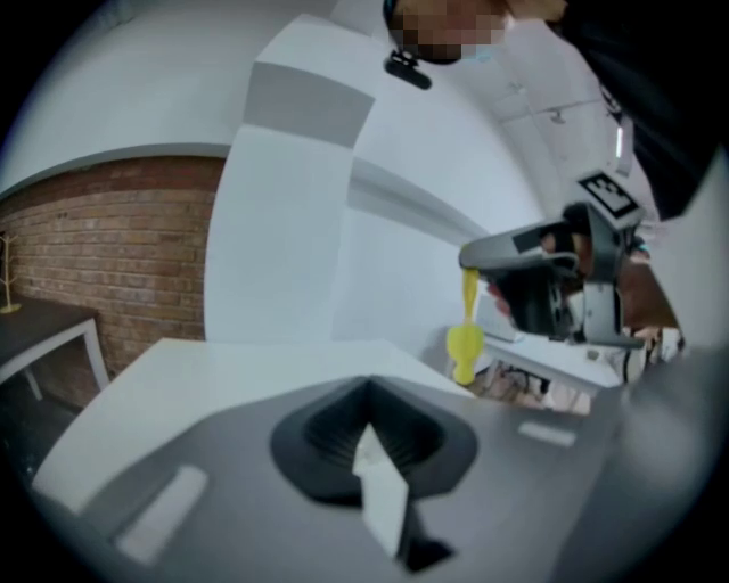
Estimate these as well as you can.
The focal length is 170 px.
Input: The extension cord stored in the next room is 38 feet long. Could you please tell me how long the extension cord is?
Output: 38 feet.
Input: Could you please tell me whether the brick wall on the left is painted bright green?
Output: No, it's reddish-brown.
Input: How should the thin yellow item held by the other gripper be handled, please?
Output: Grip it gently but securely.
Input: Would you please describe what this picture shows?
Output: A fisheye view of a room with white walls and a brick section, where a person in dark clothing holds a gripper with a yellow object while another gripper in the foreground holds a pale object.
Input: Which is nearer to the camera, would you say: the point seen at <464, 343> or the point at <426, 352>?
Output: The point seen at <464, 343>
